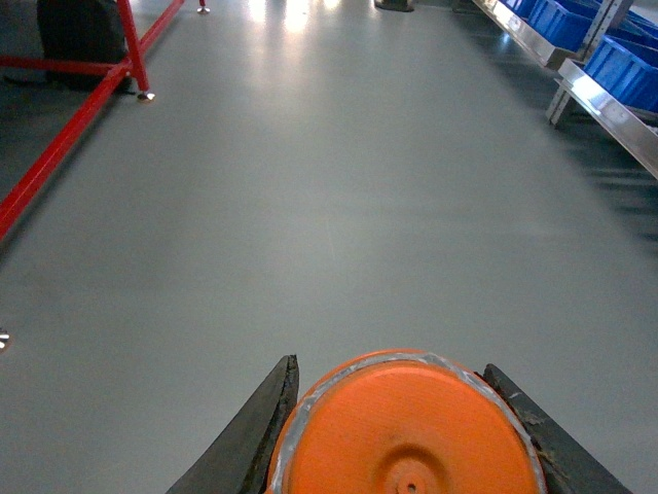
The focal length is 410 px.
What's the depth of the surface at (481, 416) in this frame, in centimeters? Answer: 6.8cm
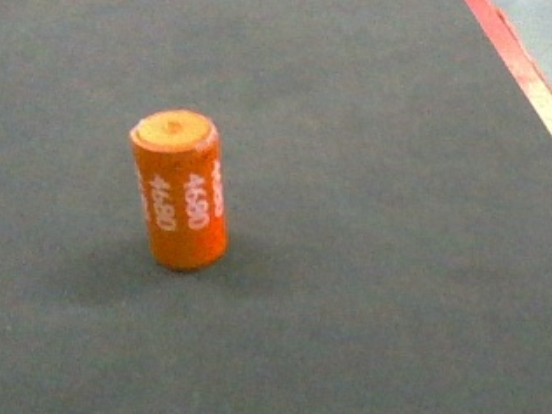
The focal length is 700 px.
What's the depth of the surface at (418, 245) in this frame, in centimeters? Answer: 42.4cm
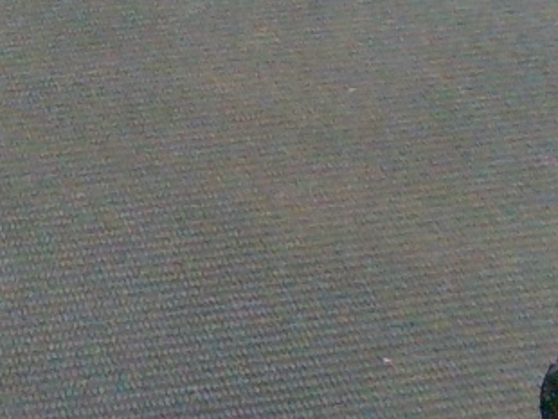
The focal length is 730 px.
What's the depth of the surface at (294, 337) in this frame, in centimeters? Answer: 18.5cm
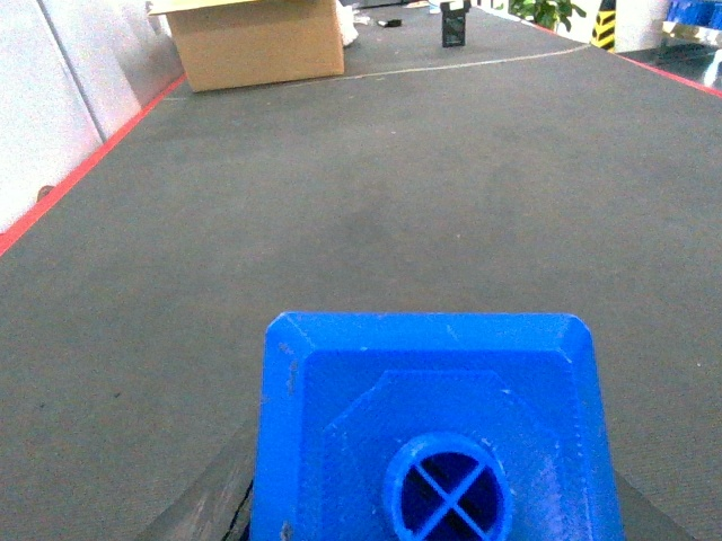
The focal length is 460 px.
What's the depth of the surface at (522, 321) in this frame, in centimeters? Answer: 6.8cm
